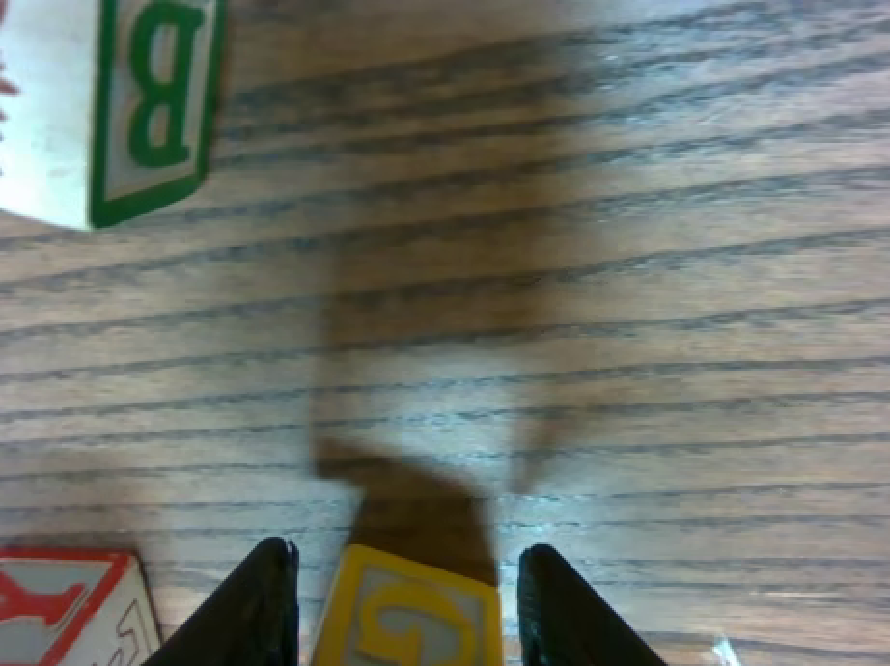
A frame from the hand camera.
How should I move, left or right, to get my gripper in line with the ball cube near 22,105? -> left
